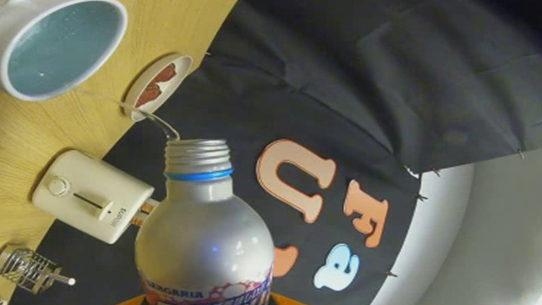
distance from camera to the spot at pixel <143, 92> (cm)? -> 47.1
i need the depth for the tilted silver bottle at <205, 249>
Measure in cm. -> 9.2
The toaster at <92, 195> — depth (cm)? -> 32.9
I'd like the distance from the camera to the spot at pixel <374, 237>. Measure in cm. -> 95.8
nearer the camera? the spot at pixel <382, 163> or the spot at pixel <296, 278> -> spot at pixel <296, 278>
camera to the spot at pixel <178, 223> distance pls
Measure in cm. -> 9.7
